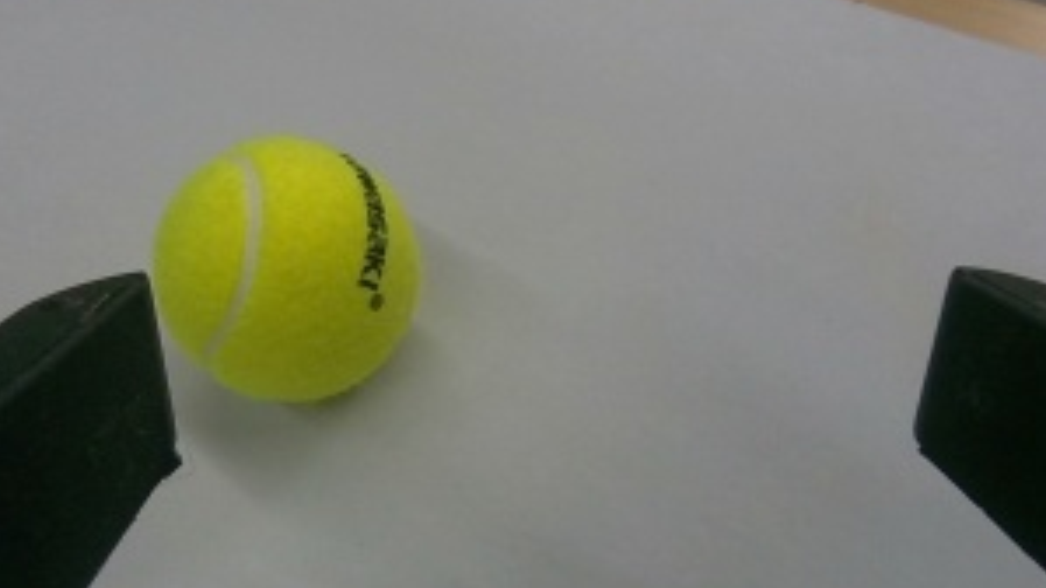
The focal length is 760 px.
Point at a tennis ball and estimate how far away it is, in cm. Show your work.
Location: (285, 246)
Opposite edges: (155, 269), (418, 269)
Apparent span = 418 - 155 = 263 px
Actual span ~ 6.1 cm
Distance = focal length * actual span / apparent span = 760 * 6.1 / 263 = 17.6 cm
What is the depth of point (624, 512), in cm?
18.8
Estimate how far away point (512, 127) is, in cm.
29.3
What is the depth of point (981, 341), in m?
0.080
